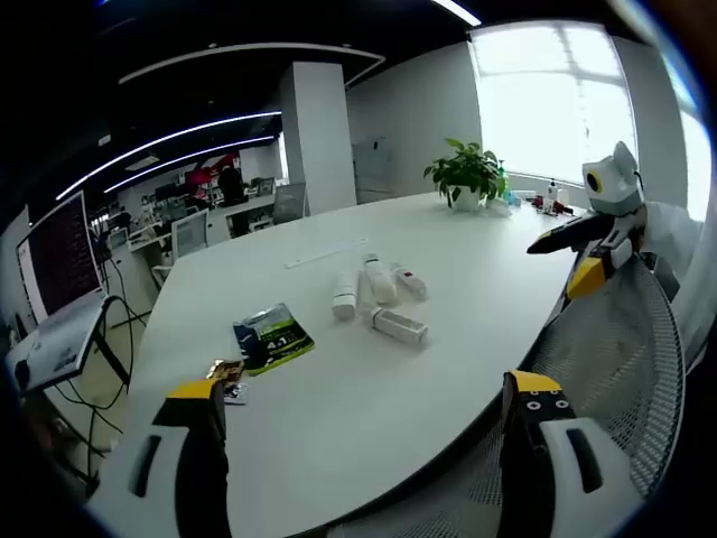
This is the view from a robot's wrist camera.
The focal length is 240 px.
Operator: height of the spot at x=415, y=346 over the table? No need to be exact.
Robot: It's 0 cm up.
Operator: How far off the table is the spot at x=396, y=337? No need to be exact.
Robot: It's 0 cm up.
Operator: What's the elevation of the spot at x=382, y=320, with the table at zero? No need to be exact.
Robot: It's 2 cm up.
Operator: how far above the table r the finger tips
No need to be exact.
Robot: The tips are 15 cm up.
